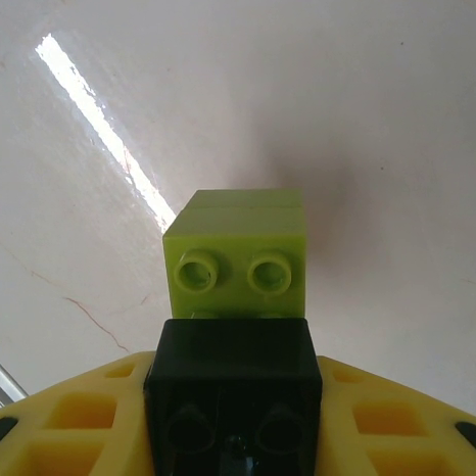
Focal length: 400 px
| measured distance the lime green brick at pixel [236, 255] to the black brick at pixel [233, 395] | 3 centimetres |
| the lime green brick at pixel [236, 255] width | 3 centimetres |
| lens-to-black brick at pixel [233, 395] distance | 7 centimetres |
